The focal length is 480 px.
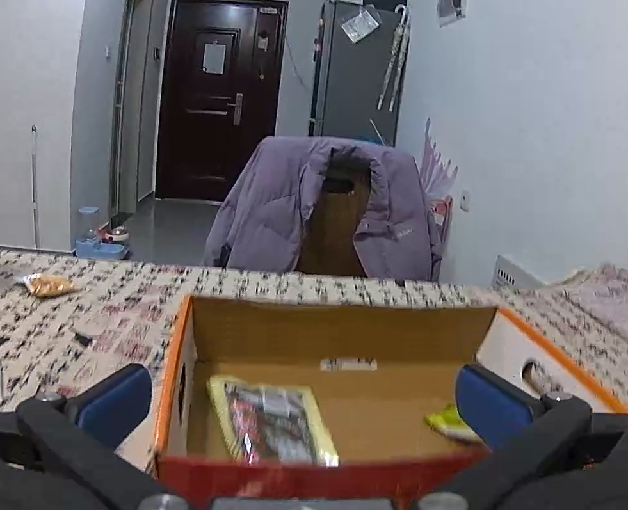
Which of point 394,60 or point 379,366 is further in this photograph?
point 394,60

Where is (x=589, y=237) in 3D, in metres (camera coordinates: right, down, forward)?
(0.751, -0.046, 1.150)

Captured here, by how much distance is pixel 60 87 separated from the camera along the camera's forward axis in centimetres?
231.8

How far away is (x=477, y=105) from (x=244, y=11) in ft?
10.757

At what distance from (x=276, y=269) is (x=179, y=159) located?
372.4 cm

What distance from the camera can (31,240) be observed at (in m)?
2.528

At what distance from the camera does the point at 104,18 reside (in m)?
2.583

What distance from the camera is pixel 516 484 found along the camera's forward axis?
0.065m

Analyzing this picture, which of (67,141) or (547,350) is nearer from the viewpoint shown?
(547,350)

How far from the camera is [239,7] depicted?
13.974 feet

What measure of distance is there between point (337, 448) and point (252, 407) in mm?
74

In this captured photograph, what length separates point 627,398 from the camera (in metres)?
0.434

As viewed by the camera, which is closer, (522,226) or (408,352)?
(408,352)

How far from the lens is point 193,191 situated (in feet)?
15.492

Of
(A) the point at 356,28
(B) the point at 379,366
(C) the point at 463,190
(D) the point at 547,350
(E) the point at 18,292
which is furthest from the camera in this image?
(A) the point at 356,28

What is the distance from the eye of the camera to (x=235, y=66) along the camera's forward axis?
4436mm

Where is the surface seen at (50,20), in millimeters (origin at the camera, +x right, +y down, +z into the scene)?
(-1497, -1334, 2189)

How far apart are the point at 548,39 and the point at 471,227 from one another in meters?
0.842

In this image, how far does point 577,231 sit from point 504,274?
0.425m

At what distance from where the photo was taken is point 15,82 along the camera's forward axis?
2250 millimetres

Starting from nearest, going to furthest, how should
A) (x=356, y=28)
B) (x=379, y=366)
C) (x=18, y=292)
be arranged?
(x=379, y=366)
(x=18, y=292)
(x=356, y=28)

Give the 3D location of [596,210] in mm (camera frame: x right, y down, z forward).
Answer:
(759, -118, 1120)

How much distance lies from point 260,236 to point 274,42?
381.0cm
